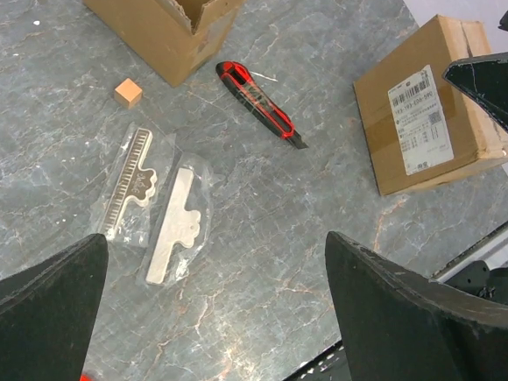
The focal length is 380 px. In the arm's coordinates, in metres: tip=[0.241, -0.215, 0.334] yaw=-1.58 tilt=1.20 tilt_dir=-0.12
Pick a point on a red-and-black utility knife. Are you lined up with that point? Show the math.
Red-and-black utility knife: at (233, 73)
Spot straight below the gripper: (141, 290)
Offset right in the image ≈ 0.111 m
Offset up in the image ≈ 0.300 m
Image right, in the arm's axes = (cos(yaw), sin(yaw)) = (cos(-1.58), sin(-1.58)) = (-0.009, -1.000)
Image up, in the arm's axes = (-sin(yaw), cos(yaw)) = (1.000, -0.009)
Move = offset right × image right + offset up × image up = 0.111 × (-0.009, -1.000) + 0.300 × (1.000, -0.009) = (0.299, -0.114) m
New position = tip + move = (0.241, -0.215) + (0.299, -0.114) = (0.540, -0.329) m
Distance to move = √(0.299² + (-0.114)²) = 0.320 m
Lined up (within 0.02 m)? 0.320 ≥ 0.02, so no
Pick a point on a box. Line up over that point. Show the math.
Box: at (436, 140)
Spot straight below the gripper: (141, 290)
Offset right in the image ≈ 0.347 m
Offset up in the image ≈ 0.178 m
Image right, in the arm's axes = (cos(yaw), sin(yaw)) = (cos(-1.58), sin(-1.58)) = (-0.009, -1.000)
Image up, in the arm's axes = (-sin(yaw), cos(yaw)) = (1.000, -0.009)
Move = offset right × image right + offset up × image up = 0.347 × (-0.009, -1.000) + 0.178 × (1.000, -0.009) = (0.175, -0.349) m
New position = tip + move = (0.241, -0.215) + (0.175, -0.349) = (0.416, -0.564) m
Distance to move = √(0.175² + (-0.349)²) = 0.390 m
Lined up to begin with (within 0.02 m)? 0.390 ≥ 0.02, so no
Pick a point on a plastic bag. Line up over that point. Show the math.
Plastic bag: at (143, 163)
Spot straight below the gripper: (141, 290)
Offset right in the image ≈ -0.006 m
Offset up in the image ≈ 0.156 m
Image right, in the arm's axes = (cos(yaw), sin(yaw)) = (cos(-1.58), sin(-1.58)) = (-0.009, -1.000)
Image up, in the arm's axes = (-sin(yaw), cos(yaw)) = (1.000, -0.009)
Move = offset right × image right + offset up × image up = -0.006 × (-0.009, -1.000) + 0.156 × (1.000, -0.009) = (0.156, 0.005) m
New position = tip + move = (0.241, -0.215) + (0.156, 0.005) = (0.397, -0.210) m
Distance to move = √(0.156² + 0.005²) = 0.156 m
Lined up to begin with (within 0.02 m)? 0.156 ≥ 0.02, so no
